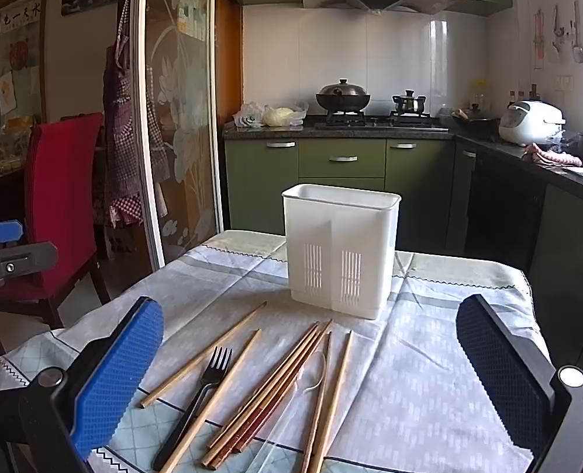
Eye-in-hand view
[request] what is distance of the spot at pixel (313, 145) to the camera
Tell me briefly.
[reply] Roughly 185 centimetres.
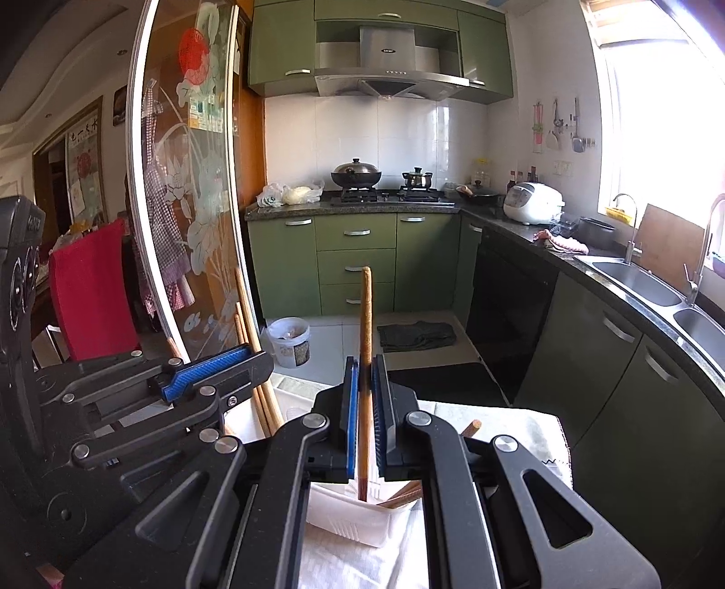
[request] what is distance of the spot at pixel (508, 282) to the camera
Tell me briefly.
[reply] Roughly 110 centimetres.
